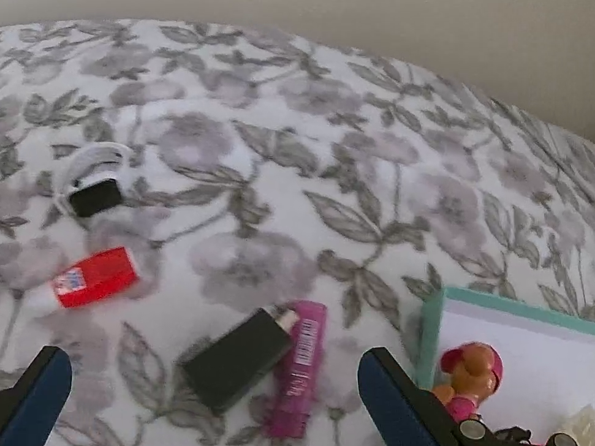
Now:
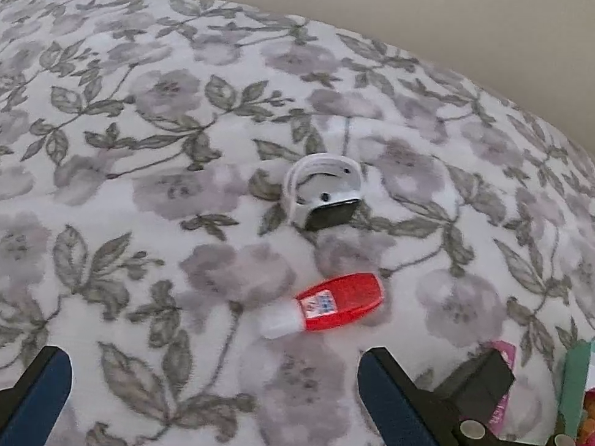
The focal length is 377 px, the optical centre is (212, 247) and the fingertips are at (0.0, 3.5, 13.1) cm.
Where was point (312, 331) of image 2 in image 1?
[72, 308]
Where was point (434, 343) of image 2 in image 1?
[210, 310]
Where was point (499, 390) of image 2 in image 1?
[262, 357]
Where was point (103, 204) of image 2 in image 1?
out of view
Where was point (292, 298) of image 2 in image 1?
[51, 279]
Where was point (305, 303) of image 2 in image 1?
[57, 282]
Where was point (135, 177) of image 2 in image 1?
out of view
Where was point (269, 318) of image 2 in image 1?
[34, 300]
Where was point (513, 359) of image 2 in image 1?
[324, 320]
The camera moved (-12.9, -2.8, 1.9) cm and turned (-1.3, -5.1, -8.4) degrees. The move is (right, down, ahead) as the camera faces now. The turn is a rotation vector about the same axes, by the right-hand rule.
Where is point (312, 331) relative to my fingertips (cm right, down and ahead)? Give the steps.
Match in image 1: (72, 308)
Lens distortion: small
Without the rotation = (72, 308) rotated by (1.3, 5.1, 8.4) degrees = (103, 280)
Parallax in x = 103 - 312 = -209 px
Pixels from centre = 103 - 212 = -109 px
Depth = (focal length × move right - pixels from centre × move ahead) / parallax = (377 × (-12.9) - (-109) × 1.9) / (-209) = (-4863.3 - (-207.1)) / (-209) = -4656.2 / (-209) = 22.3 cm
Right of the camera ≈ 6.1 cm
Down from the camera ≈ 5.2 cm
From the fingertips = (right, down, depth) - fingertips = (6.1, 5.2, 22.3) - (0.0, 3.5, 13.1) = (6.1, 1.7, 9.2) cm
Would the fingertips close on that exact spot? no
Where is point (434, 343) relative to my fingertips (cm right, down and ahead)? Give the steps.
Match in image 1: (210, 310)
Lens distortion: too large to triangulate
Depth by eye ≈ 20.7 cm
Right of the camera ≈ 14.3 cm
Down from the camera ≈ 6.2 cm
From the fingertips = (right, down, depth) - fingertips = (14.3, 6.2, 20.7) - (0.0, 3.5, 13.1) = (14.3, 2.7, 7.6) cm
Would the fingertips close on that exact spot? no
